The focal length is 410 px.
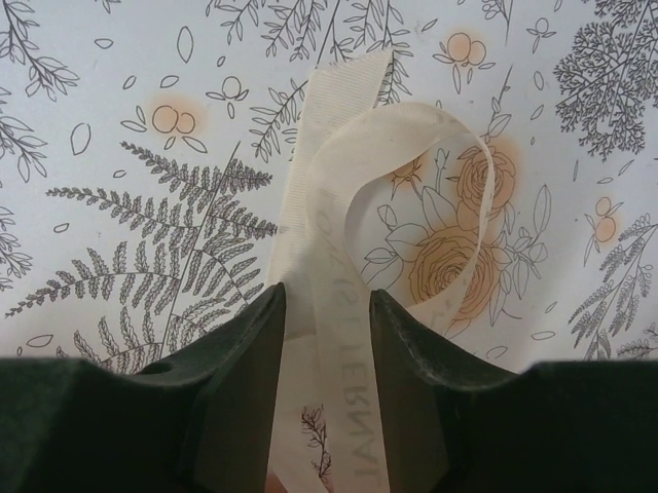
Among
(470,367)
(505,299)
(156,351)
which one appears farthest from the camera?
(505,299)

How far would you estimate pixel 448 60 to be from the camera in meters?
0.15

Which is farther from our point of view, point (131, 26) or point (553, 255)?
point (553, 255)

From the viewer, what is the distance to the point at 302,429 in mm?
167

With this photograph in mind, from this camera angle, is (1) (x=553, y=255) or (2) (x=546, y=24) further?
(1) (x=553, y=255)

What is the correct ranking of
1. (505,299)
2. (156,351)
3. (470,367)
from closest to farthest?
(470,367) → (156,351) → (505,299)

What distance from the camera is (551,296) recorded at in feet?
0.60

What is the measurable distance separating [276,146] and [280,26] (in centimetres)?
4.0

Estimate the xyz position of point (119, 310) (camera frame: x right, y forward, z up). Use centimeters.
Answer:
(-7.4, 14.1, -2.3)

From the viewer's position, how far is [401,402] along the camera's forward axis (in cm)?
8.3

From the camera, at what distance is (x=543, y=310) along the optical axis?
0.602ft

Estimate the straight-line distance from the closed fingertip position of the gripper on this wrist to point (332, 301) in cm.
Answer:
0.7

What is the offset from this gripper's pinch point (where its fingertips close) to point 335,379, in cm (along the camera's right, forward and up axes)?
(0.4, 1.3, -3.5)

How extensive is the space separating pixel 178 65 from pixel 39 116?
4.5cm

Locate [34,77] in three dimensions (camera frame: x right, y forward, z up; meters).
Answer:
(-0.091, 0.122, 0.051)

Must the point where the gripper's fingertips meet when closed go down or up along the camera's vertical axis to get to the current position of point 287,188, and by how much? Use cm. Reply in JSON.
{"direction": "up", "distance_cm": 4.0}

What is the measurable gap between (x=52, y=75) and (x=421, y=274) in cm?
14.5

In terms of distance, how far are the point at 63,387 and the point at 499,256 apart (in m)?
0.17

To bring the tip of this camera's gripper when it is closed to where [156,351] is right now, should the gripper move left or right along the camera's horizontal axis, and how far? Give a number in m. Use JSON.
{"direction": "left", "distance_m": 0.062}

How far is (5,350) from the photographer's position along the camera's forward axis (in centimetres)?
13.5

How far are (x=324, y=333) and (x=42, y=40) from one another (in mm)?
133

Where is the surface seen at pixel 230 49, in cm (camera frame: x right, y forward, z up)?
(-3.3, 13.3, 6.5)

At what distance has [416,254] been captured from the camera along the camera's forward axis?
0.535ft

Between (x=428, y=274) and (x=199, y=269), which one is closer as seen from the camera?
(x=199, y=269)

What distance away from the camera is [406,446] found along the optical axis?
0.08m

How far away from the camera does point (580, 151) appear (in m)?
0.17

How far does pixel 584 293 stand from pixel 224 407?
18.1 centimetres
